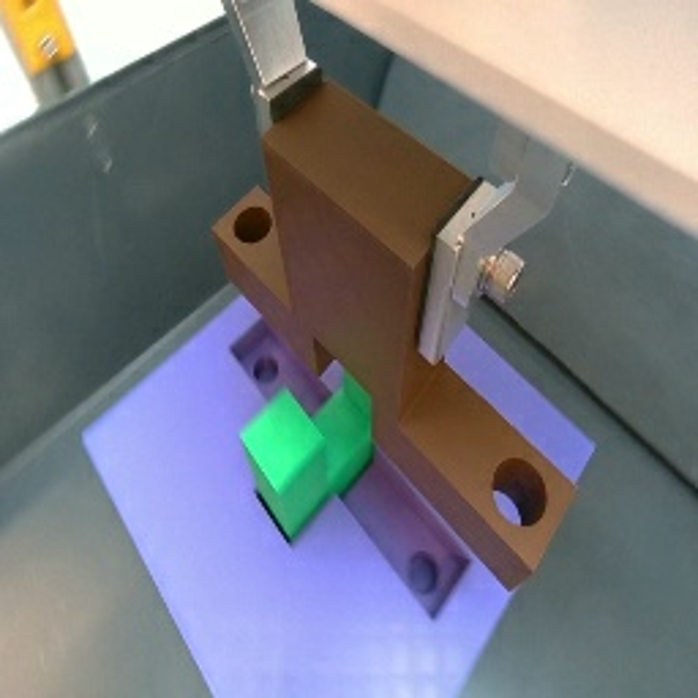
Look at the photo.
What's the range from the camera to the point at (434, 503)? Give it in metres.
Close to 0.179m.
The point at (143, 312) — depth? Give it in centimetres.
34.8cm from the camera.
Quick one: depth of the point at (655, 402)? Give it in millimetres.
The depth is 313mm.
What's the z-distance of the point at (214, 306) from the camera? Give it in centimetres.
Maybe 38.3cm.
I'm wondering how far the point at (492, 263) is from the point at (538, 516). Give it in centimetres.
It's about 8.7cm.
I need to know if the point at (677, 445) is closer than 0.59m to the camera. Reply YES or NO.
YES
